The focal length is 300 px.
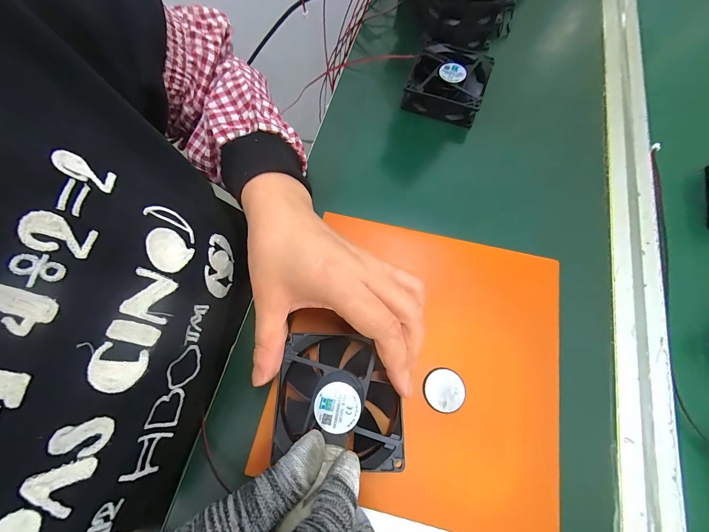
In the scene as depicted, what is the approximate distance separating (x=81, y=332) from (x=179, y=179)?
0.106m

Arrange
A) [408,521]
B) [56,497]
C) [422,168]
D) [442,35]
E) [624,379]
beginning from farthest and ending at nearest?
[422,168] → [442,35] → [624,379] → [408,521] → [56,497]

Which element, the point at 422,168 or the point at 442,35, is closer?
the point at 442,35

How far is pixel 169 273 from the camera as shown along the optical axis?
17.4cm

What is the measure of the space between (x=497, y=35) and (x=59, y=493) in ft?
1.789

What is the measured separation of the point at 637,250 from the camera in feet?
0.909

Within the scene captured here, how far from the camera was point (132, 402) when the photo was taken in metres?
0.158

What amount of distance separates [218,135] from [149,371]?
17.3 centimetres

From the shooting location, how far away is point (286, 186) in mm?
222

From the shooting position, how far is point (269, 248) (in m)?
0.187

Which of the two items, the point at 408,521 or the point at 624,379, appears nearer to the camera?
the point at 408,521

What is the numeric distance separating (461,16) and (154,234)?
0.382 metres

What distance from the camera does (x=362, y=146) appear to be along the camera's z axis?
60.6cm

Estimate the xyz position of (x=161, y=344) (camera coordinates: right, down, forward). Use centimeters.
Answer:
(-10.8, 4.4, 17.0)

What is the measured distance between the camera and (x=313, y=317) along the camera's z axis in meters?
0.229

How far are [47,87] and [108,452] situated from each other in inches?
7.22

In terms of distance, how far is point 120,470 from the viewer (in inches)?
6.17

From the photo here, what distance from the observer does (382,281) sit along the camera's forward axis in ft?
0.626

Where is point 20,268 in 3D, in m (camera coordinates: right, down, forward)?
(-0.146, 0.001, 0.132)

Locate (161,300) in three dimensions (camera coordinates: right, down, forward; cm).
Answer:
(-11.0, 2.0, 17.2)

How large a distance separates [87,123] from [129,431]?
166 mm

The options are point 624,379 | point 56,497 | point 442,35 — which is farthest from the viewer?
point 442,35
